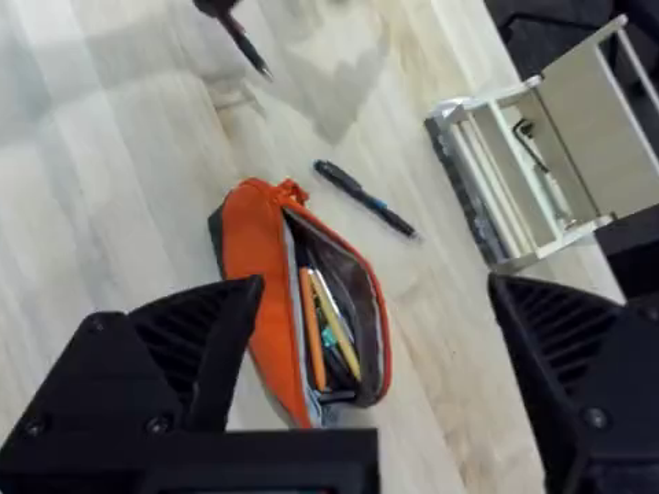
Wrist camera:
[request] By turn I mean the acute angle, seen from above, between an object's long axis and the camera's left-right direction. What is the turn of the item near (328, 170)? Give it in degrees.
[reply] 32 deg
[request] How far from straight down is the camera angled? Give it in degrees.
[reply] 22 deg
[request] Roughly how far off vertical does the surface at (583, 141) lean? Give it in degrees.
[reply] 12 deg
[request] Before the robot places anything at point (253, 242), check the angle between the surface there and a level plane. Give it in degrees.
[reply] 58 deg
